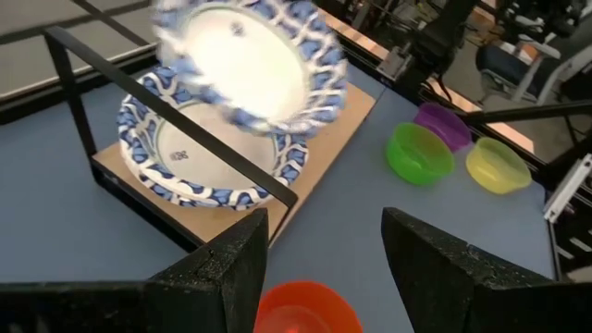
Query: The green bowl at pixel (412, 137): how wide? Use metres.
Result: 0.110
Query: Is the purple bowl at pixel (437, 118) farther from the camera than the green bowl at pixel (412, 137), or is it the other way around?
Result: purple bowl
